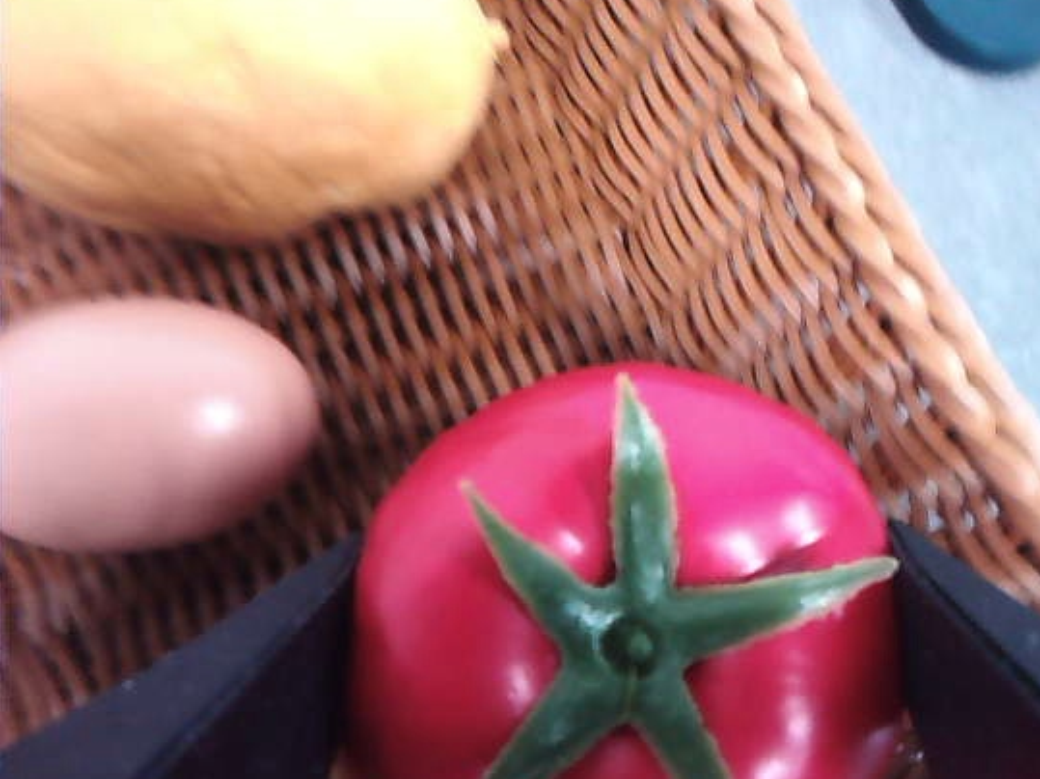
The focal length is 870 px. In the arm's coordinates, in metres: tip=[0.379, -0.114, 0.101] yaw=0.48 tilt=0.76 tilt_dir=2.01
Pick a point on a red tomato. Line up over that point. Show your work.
Red tomato: at (626, 612)
Spot straight below the gripper: (637, 552)
Gap right in the image: about -0.002 m
Gap up in the image: about -0.010 m
Image right, in the arm's axes = (cos(yaw), sin(yaw)) = (cos(0.48), sin(0.48)) = (0.887, 0.462)
Image up, in the arm's axes = (-sin(yaw), cos(yaw)) = (-0.462, 0.887)
Move = gap right * image right + gap up * image up = -0.002 * (0.887, 0.462) + (-0.010) * (-0.462, 0.887) = (0.003, -0.010) m
Goal = tip + move = (0.379, -0.114) + (0.003, -0.010) = (0.382, -0.124) m
Distance to move = sqrt(0.003^2 + (-0.010)^2) = 0.010 m
Lined up already (within 0.02 m)? 0.010 < 0.02, so yes
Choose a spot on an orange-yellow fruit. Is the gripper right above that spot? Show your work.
Orange-yellow fruit: at (213, 53)
Spot straight below the gripper: (637, 552)
Gap right in the image: about -0.068 m
Gap up in the image: about 0.078 m
Image right, in the arm's axes = (cos(yaw), sin(yaw)) = (cos(0.48), sin(0.48)) = (0.887, 0.462)
Image up, in the arm's axes = (-sin(yaw), cos(yaw)) = (-0.462, 0.887)
Move = gap right * image right + gap up * image up = -0.068 * (0.887, 0.462) + 0.078 * (-0.462, 0.887) = (-0.096, 0.038) m
Goal = tip + move = (0.379, -0.114) + (-0.096, 0.038) = (0.283, -0.076) m
Distance to move = sqrt((-0.096)^2 + 0.038^2) = 0.103 m
Lined up (within 0.02 m)? 0.103 >= 0.02, so no
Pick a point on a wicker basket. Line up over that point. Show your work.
Wicker basket: at (770, 226)
Spot straight below the gripper: (637, 552)
Gap right in the image: about 0.026 m
Gap up in the image: about 0.062 m
Image right, in the arm's axes = (cos(yaw), sin(yaw)) = (cos(0.48), sin(0.48)) = (0.887, 0.462)
Image up, in the arm's axes = (-sin(yaw), cos(yaw)) = (-0.462, 0.887)
Move = gap right * image right + gap up * image up = 0.026 * (0.887, 0.462) + 0.062 * (-0.462, 0.887) = (-0.006, 0.067) m
Goal = tip + move = (0.379, -0.114) + (-0.006, 0.067) = (0.373, -0.047) m
Distance to move = sqrt((-0.006)^2 + 0.067^2) = 0.067 m
Lined up already (within 0.02 m)? 0.067 >= 0.02, so no
